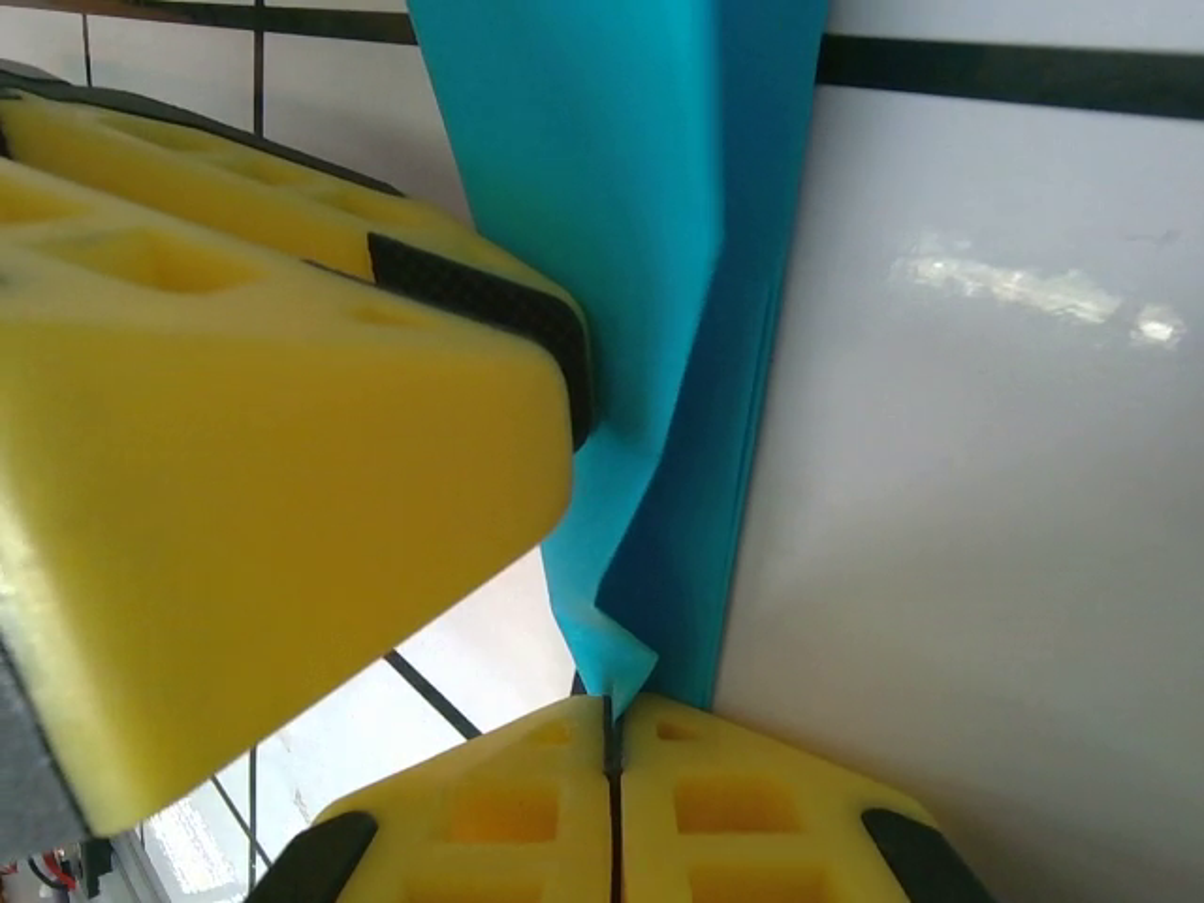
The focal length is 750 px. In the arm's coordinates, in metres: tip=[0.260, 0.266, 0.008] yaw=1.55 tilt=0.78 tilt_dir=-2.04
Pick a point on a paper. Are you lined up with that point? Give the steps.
Paper: at (621, 247)
Where the gripper would land if lowered straight down: (632, 725)
Error right in the image ≈ 0.013 m
Error up in the image ≈ 0.057 m
Image right, in the arm's axes = (cos(yaw), sin(yaw)) = (cos(1.55), sin(1.55)) = (0.021, 1.000)
Image up, in the arm's axes = (-sin(yaw), cos(yaw)) = (-1.000, 0.021)
Move = error right × image right + error up × image up = 0.013 × (0.021, 1.000) + 0.057 × (-1.000, 0.021) = (-0.057, 0.014) m
New position = tip + move = (0.260, 0.266) + (-0.057, 0.014) = (0.203, 0.280) m
Distance to move = √((-0.057)² + 0.014²) = 0.059 m
Lined up (within 0.02 m)? 0.059 ≥ 0.02, so no
